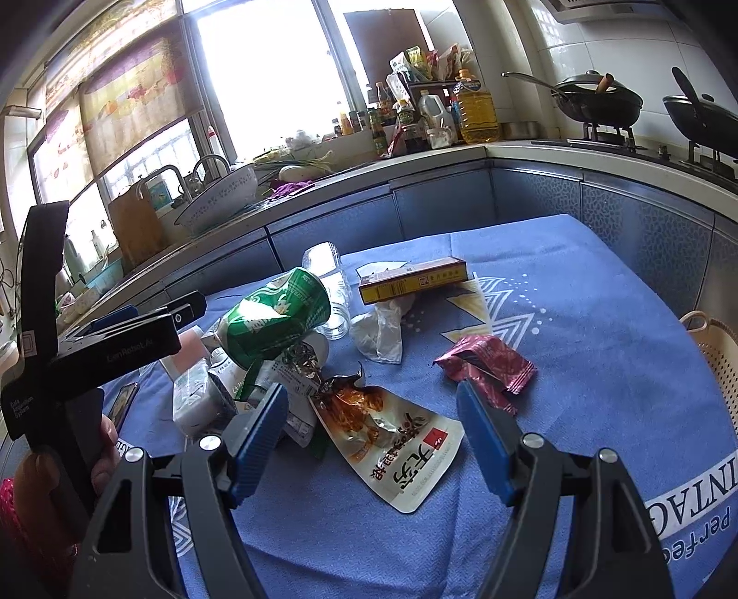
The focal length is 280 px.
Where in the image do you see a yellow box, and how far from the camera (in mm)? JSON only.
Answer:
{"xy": [413, 279], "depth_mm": 307}

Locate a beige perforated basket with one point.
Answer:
(720, 355)

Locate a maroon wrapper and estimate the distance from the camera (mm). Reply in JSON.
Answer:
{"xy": [487, 367], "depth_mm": 211}

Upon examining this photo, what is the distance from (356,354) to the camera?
0.996ft

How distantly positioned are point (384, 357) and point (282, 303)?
0.357 ft

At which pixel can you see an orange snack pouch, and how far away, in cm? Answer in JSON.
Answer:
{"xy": [392, 438], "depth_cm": 20.0}

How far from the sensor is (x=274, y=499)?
188mm

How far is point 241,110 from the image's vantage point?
3.365 feet

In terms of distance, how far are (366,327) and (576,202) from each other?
0.666 metres

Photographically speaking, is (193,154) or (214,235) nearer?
(214,235)

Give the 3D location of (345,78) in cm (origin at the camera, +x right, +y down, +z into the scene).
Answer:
(-13.3, -117.2, 103.3)

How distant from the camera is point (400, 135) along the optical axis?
104.8 centimetres

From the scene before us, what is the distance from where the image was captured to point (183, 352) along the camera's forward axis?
1.097 feet

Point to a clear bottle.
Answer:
[330,286]

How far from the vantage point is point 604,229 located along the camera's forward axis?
49.5 centimetres

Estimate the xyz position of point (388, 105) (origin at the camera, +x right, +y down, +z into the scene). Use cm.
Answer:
(8.0, -101.6, 109.7)

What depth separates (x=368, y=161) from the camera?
3.807ft

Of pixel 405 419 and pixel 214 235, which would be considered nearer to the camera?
pixel 405 419

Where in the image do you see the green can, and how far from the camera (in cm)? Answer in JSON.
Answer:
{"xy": [277, 318], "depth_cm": 23.3}

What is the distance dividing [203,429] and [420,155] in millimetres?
943

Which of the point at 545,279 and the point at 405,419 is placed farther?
the point at 545,279

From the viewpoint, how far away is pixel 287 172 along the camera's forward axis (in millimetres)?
1023

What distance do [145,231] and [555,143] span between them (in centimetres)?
163.0
